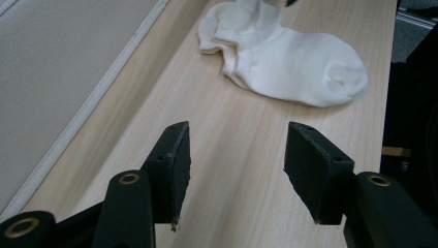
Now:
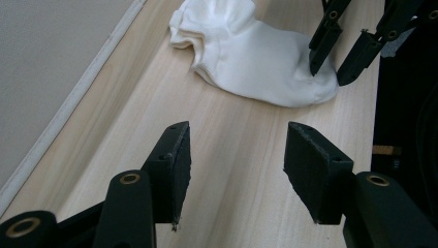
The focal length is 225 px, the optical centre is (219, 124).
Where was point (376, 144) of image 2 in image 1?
[385, 145]
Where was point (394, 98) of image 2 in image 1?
[403, 102]
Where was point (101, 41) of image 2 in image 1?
[127, 37]
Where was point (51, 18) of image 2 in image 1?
[89, 12]
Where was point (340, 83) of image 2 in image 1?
moved
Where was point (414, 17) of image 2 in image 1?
moved
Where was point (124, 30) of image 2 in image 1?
[148, 28]
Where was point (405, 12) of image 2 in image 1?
moved
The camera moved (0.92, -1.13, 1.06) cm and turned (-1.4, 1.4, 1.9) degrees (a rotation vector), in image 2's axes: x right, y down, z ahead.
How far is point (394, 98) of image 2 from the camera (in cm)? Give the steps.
Same point in image 1: (403, 102)
Lens distortion: small
Corrected for the turn = (403, 102) rotated by (1.4, -1.4, -1.9) degrees = (394, 91)
Disparity in y = 91 - 98 = -7 px, too small to triangulate
Depth by eye ≈ 30.1 cm
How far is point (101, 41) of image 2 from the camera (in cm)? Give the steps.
Same point in image 1: (127, 37)
Lens distortion: small
Corrected for the turn = (127, 37) rotated by (1.4, -1.4, -1.9) degrees = (117, 33)
Disparity in x = 117 - 101 = 16 px
Pixels from centre = 117 - 219 = -102 px
Depth = (focal length · move right - pixels from centre · move ahead) / disparity = (225 · 0.92 - (-102) · 1.06) / 16 = (207 - (-108.12)) / 16 = 315.12 / 16 = 19.7 cm
